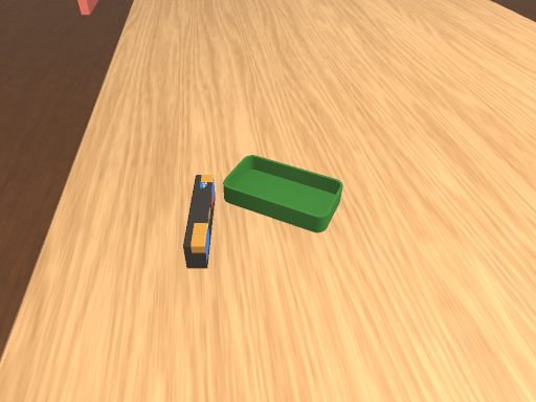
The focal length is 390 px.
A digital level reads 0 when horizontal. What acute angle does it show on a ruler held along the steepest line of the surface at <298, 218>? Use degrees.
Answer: 90
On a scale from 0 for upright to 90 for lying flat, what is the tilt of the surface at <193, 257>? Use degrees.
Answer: 0
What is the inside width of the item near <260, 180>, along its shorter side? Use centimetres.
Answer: 4
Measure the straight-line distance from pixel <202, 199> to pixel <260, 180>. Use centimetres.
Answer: 7
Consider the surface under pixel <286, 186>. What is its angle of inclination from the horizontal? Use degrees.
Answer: 0
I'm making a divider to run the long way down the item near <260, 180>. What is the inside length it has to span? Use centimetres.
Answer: 8
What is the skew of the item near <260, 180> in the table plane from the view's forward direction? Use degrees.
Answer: 66
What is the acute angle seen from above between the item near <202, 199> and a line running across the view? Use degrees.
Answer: 88
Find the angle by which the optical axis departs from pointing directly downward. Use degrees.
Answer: 49
